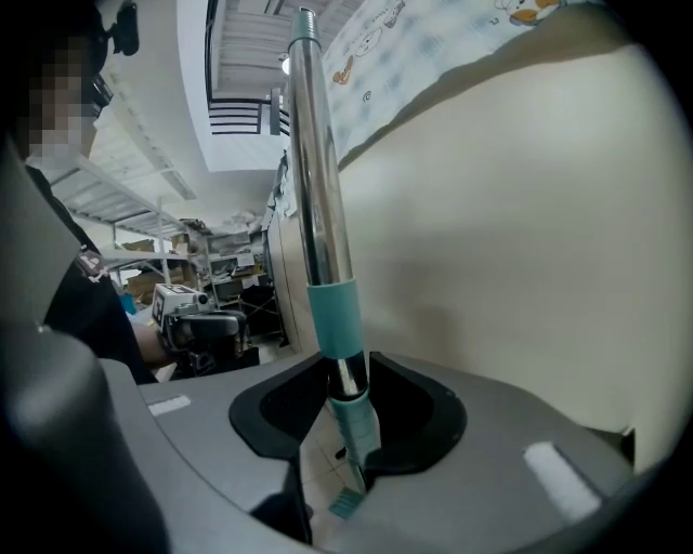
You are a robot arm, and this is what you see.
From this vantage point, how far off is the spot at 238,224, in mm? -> Estimated at 2514mm.
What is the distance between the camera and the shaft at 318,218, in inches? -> I'd estimate 3.2in.
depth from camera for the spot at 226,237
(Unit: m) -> About 2.548m from the camera.
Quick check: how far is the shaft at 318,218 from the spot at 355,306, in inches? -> The distance is about 2.1in.
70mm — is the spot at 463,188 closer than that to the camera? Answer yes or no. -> no
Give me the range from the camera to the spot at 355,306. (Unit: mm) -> 91mm, roughly.
